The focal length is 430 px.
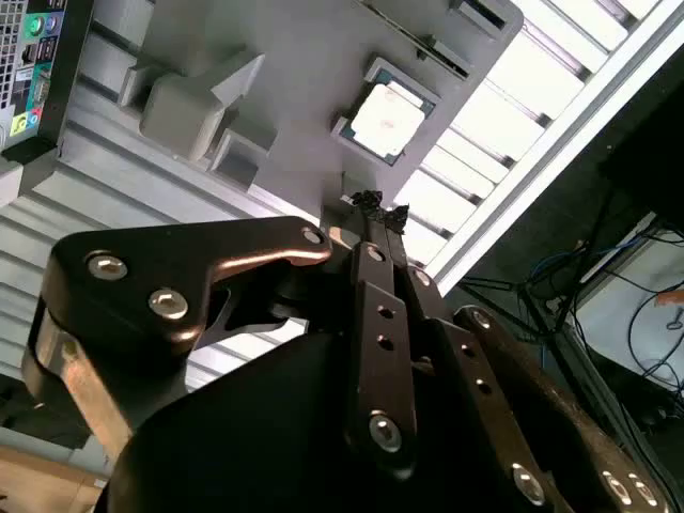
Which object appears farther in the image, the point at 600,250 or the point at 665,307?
the point at 665,307

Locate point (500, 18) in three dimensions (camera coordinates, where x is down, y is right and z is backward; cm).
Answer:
(-14.8, 10.1, -26.3)

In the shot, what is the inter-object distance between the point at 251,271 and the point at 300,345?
28mm

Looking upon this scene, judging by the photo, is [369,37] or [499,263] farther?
[499,263]

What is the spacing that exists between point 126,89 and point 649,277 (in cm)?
145.5

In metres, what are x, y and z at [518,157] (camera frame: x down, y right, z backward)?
(-0.078, 0.144, -0.341)

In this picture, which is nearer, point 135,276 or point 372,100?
point 135,276

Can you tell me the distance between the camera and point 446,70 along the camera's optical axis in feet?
0.981

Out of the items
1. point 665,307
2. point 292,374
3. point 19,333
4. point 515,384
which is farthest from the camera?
point 665,307

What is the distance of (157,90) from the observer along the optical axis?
17.8 cm

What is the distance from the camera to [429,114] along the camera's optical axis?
0.306 m

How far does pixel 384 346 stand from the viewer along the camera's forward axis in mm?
86

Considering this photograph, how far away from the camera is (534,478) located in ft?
0.217

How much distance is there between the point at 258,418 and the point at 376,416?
0.060 ft

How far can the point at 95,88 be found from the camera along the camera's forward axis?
1.042ft

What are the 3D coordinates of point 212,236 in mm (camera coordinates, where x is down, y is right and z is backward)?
(-4, -29, -96)

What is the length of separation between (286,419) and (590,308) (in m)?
1.487

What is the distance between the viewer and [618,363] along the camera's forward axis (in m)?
1.541

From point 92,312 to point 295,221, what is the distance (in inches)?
2.35

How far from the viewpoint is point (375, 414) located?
0.218ft

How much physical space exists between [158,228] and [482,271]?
1433mm

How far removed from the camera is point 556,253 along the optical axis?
1.381m

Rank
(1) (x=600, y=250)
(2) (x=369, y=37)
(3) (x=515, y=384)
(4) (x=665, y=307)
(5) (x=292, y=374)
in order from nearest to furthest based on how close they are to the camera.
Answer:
(5) (x=292, y=374) < (3) (x=515, y=384) < (2) (x=369, y=37) < (1) (x=600, y=250) < (4) (x=665, y=307)
